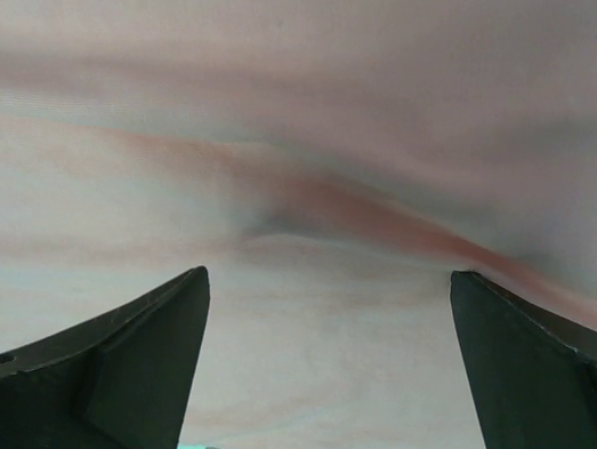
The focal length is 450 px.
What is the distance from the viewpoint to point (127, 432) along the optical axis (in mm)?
94

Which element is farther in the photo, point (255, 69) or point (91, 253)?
point (91, 253)

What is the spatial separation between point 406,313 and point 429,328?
0.035 feet

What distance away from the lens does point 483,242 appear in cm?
13.7

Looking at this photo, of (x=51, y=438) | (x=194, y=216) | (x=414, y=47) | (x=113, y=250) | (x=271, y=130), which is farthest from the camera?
(x=113, y=250)

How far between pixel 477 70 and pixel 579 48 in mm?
23

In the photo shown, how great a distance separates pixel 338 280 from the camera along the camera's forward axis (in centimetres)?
16.3

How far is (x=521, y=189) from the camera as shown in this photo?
0.124 metres

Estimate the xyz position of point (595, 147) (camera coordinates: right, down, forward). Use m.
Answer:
(0.078, -0.020, 0.112)

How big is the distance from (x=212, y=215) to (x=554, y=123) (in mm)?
112

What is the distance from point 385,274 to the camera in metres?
0.155

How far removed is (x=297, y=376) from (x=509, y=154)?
133 millimetres

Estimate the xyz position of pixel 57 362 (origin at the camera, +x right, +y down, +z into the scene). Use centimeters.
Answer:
(-3.9, 2.2, 7.5)

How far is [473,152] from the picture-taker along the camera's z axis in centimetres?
12.2

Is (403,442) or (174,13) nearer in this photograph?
(174,13)

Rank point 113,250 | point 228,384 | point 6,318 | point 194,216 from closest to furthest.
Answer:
point 194,216 → point 113,250 → point 228,384 → point 6,318

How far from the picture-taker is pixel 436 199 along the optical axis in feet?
0.438

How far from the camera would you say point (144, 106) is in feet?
0.476

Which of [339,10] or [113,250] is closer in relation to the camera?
[339,10]

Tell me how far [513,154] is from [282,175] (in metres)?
0.069

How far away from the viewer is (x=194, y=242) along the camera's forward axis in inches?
6.78

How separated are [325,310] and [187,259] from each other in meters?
0.057

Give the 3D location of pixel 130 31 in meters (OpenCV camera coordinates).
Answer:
(-0.048, -0.056, 0.132)
